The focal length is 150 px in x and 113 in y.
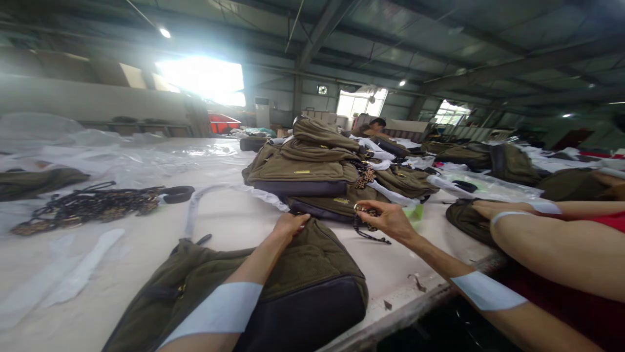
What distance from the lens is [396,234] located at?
284 mm

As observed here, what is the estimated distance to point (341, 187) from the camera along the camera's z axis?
0.413 metres

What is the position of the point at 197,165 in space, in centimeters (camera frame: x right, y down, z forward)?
(-58.7, -6.4, 76.9)

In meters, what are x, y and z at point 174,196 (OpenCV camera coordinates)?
(-0.447, 0.094, 0.489)

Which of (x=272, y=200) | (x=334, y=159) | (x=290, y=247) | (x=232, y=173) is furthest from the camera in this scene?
(x=232, y=173)

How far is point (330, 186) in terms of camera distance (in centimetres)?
41.1

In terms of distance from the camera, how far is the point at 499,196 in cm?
70.1

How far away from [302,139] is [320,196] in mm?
228

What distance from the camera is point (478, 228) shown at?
0.455m

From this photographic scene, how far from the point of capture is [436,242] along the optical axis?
40.1 cm

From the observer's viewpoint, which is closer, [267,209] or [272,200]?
[272,200]

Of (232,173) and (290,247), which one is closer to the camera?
(290,247)

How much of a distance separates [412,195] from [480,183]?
72.1 centimetres

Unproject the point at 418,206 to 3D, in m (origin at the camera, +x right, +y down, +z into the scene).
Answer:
(0.349, 0.141, 0.504)

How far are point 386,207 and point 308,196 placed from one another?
200mm

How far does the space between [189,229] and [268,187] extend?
0.697 ft

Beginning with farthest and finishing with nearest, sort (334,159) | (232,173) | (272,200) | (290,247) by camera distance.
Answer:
(232,173)
(334,159)
(272,200)
(290,247)

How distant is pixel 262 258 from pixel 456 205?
0.618 metres

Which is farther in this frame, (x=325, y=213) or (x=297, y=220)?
(x=325, y=213)

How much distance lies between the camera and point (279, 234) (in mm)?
280

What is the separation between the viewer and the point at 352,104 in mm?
7431

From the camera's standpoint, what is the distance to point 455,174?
0.895m

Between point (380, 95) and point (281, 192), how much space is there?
31.881ft
